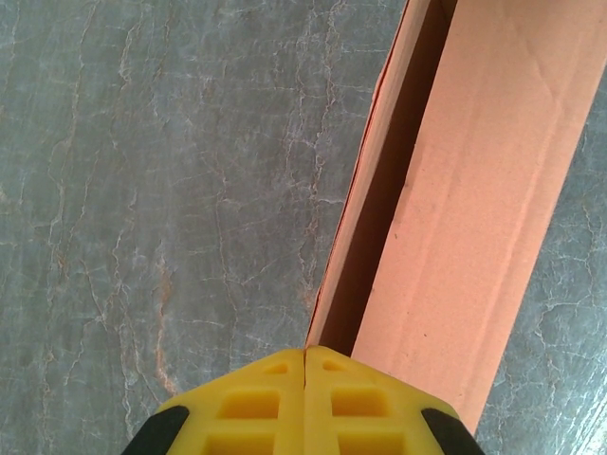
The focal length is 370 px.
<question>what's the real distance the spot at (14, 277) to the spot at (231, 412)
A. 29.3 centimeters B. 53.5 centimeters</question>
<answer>A</answer>
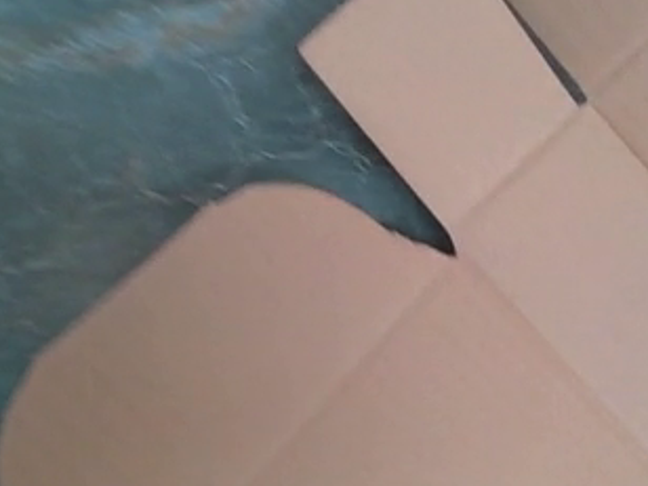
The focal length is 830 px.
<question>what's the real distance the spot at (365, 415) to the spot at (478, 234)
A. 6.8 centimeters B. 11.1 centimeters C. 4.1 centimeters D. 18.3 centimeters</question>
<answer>C</answer>
